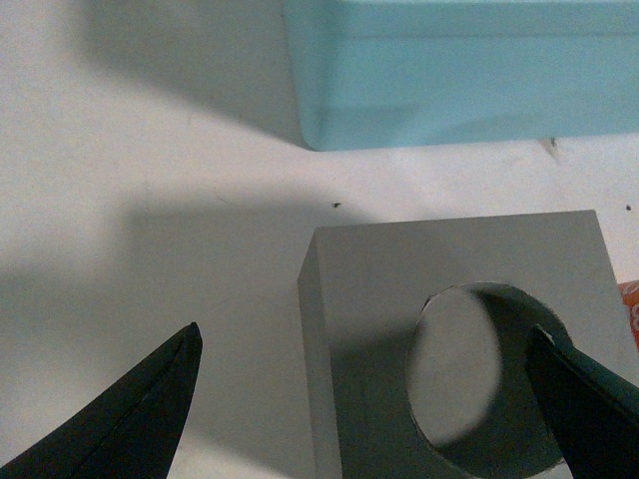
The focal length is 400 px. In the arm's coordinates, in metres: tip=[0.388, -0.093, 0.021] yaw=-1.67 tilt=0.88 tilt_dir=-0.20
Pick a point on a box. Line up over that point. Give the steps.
Box: at (391, 72)
Going straight down, the gripper lands at: (353, 329)
Gap right in the image ≈ 0.016 m
Gap up in the image ≈ 0.091 m
Image right, in the arm's axes = (cos(yaw), sin(yaw)) = (cos(-1.67), sin(-1.67)) = (-0.099, -0.995)
Image up, in the arm's axes = (-sin(yaw), cos(yaw)) = (0.995, -0.099)
Move = gap right · image right + gap up · image up = 0.016 · (-0.099, -0.995) + 0.091 · (0.995, -0.099) = (0.089, -0.025) m
New position = tip + move = (0.388, -0.093) + (0.089, -0.025) = (0.477, -0.118) m
Distance to move = √(0.089² + (-0.025)²) = 0.092 m
Lined up before the move (within 0.02 m)? 0.092 ≥ 0.02, so no
